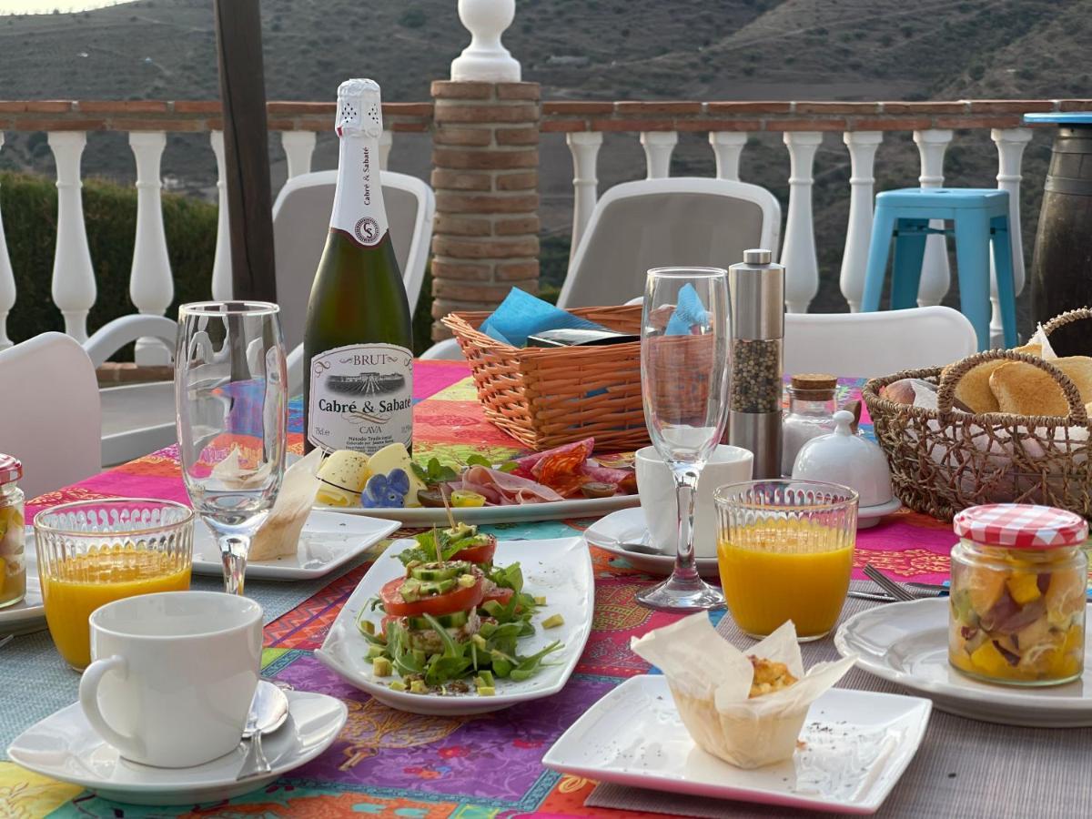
<question>What is the longest measurement of the stemmed glass near x=686, y=405? Round it. Reply in plain English.</question>
<answer>It's about 0.2 m long.</answer>
<question>How long is it, the green glass bottle near x=359, y=302? Round it. Reply in plain English.</question>
<answer>close to 0.3 m</answer>
